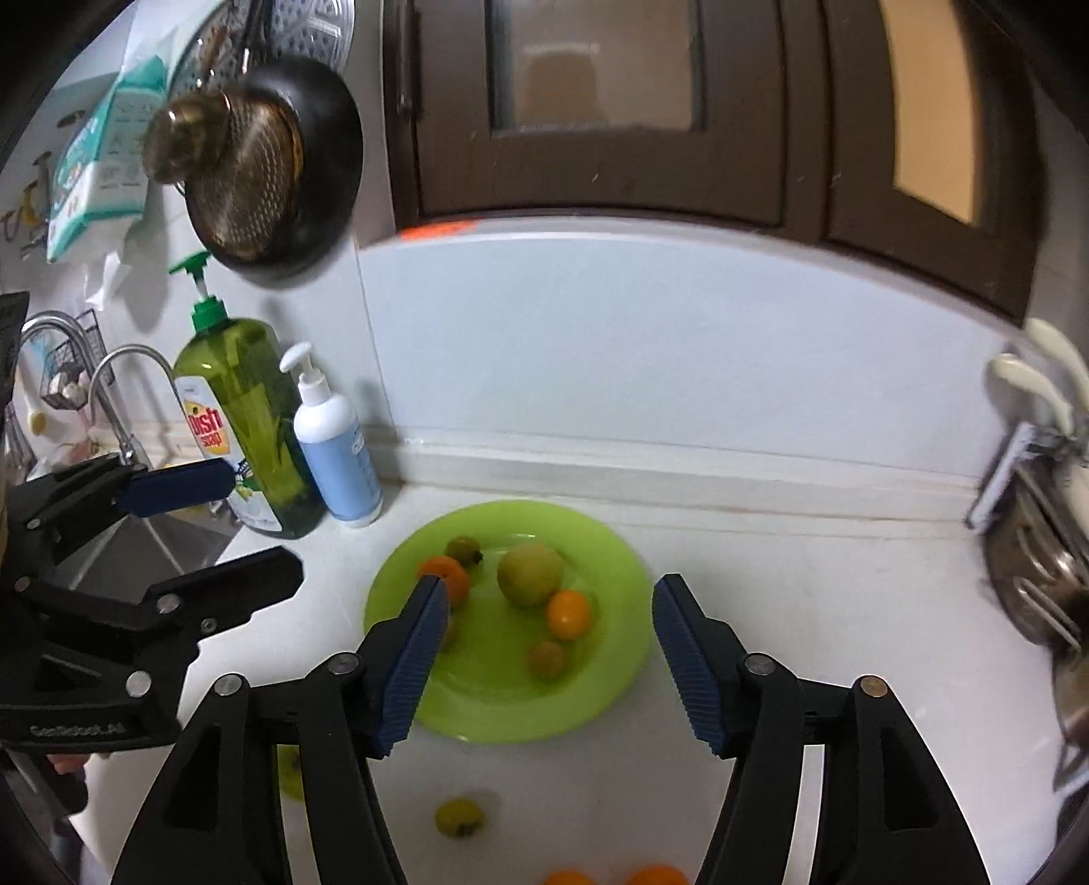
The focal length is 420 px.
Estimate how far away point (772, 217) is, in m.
0.29
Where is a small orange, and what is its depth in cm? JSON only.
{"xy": [569, 616], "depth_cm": 27.9}
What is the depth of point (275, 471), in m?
0.33
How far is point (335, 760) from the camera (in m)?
0.05
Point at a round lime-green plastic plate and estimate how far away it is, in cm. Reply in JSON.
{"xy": [482, 696], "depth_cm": 25.3}
